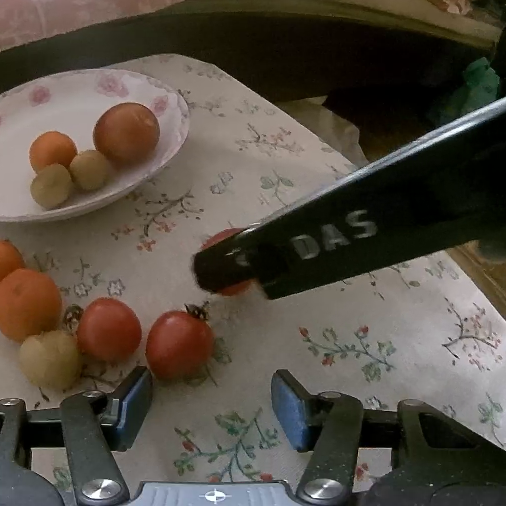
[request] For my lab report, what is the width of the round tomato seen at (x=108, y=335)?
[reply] around 0.029 meters
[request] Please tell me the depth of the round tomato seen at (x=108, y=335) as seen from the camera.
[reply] around 0.157 meters
